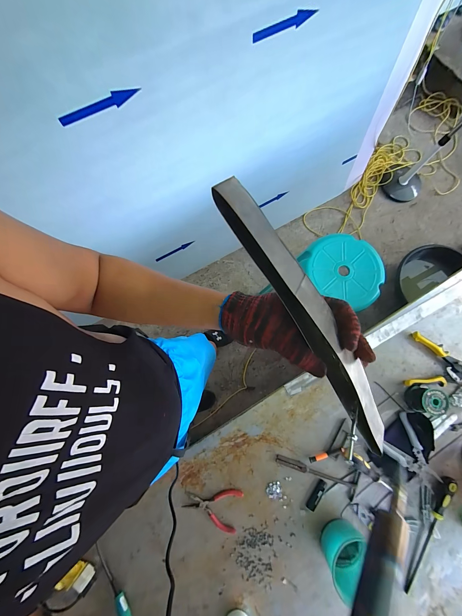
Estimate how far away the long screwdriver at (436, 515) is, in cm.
64.1
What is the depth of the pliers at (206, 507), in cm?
64.7
